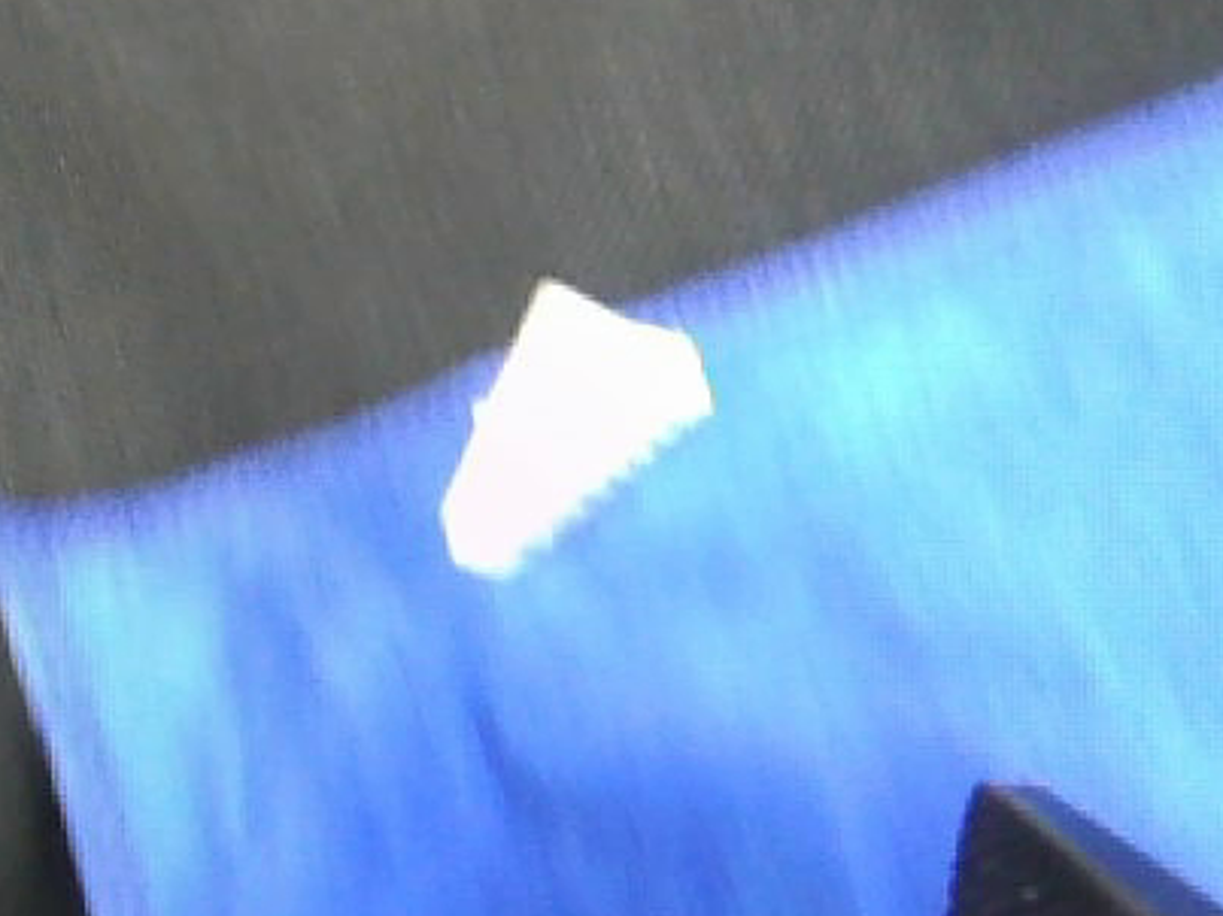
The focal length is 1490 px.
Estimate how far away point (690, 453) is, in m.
0.181
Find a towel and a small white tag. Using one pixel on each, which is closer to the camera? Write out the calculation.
Towel: at (487, 838), depth ≈ 16.4 cm
Small white tag: at (569, 426), depth ≈ 18.4 cm
Comparison: 16.4 < 18.4
Answer: towel
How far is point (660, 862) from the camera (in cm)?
16.1
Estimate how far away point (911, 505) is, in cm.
17.6
